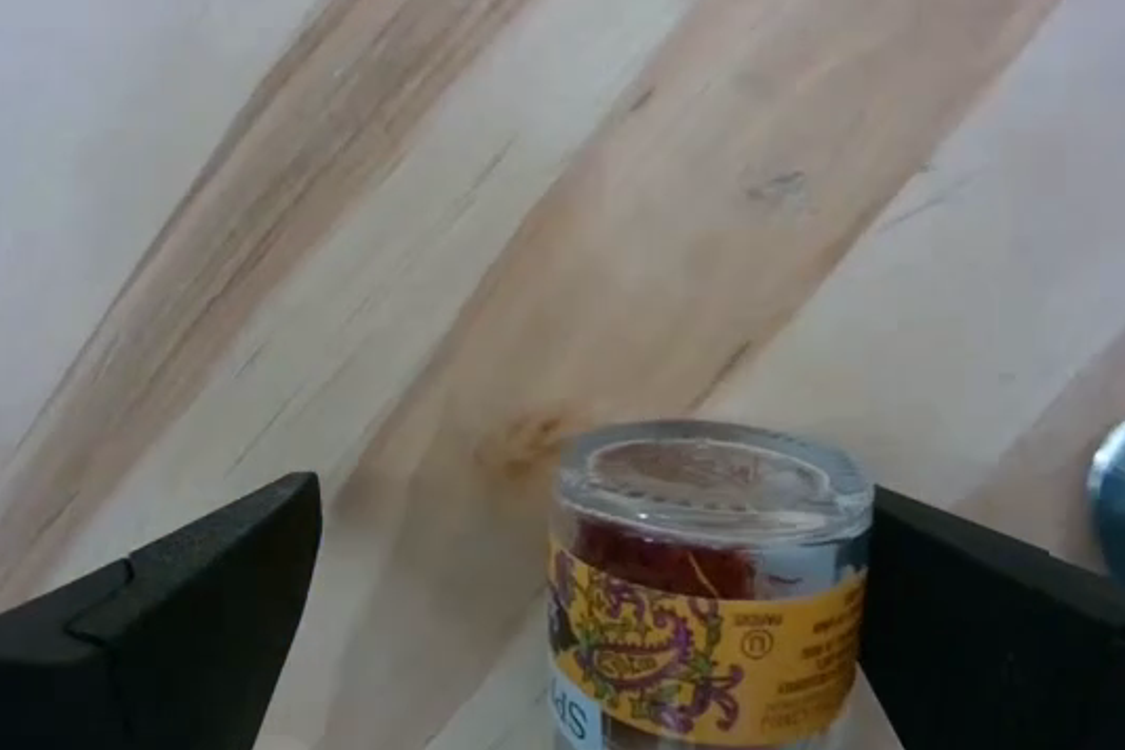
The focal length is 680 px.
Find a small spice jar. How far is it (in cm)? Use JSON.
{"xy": [702, 595], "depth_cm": 7.4}
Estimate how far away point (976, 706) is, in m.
0.07
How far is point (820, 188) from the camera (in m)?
0.10
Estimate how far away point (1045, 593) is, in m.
0.07
